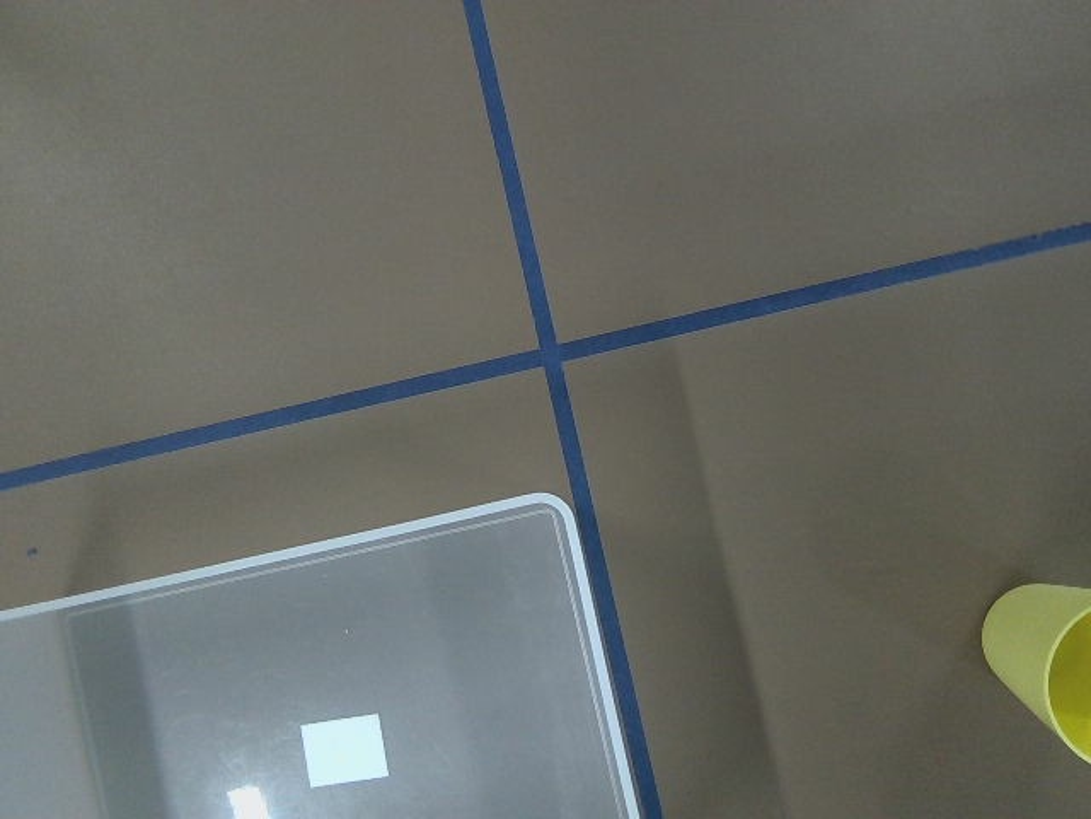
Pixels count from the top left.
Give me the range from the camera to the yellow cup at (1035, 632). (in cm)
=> 36.6
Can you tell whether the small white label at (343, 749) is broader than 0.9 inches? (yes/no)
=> yes
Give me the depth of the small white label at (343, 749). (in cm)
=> 44.4
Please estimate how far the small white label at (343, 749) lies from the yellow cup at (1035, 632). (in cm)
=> 35.9
